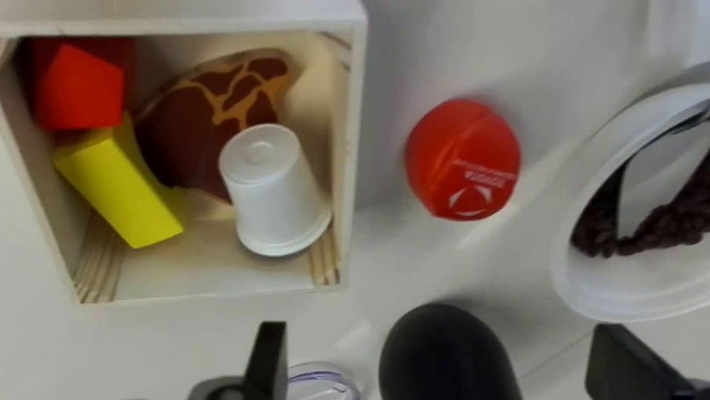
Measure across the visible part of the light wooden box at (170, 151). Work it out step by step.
True size: about 13.0 cm
Edge pixels: (9, 151), (356, 151)
Size in pixels = 356 - 9 = 347 px
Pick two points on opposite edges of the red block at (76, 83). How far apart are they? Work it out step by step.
True size: about 3.4 cm
Edge pixels: (31, 84), (126, 82)
Size in pixels = sqrt((126 - 31)^2 + (84 - 82)^2) = 95 px
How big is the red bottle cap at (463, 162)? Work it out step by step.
True size: about 5.8 cm
Edge pixels: (463, 100), (463, 220)
Size in pixels = 220 - 100 = 120 px
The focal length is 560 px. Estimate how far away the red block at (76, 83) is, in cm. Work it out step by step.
Depth = focal length * true size / size in pixels = 560 * 3.4 / 95 = 20.0 cm
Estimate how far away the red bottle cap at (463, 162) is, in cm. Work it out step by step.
Depth = focal length * true size / size in pixels = 560 * 5.8 / 120 = 27.1 cm
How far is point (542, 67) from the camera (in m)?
0.277
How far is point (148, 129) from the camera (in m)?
0.257
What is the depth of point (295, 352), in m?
0.402
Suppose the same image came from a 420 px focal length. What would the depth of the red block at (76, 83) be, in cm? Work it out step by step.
Depth = focal length * true size / size in pixels = 420 * 3.4 / 95 = 15.0 cm
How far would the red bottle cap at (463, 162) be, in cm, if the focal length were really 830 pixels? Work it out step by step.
Depth = focal length * true size / size in pixels = 830 * 5.8 / 120 = 40.1 cm
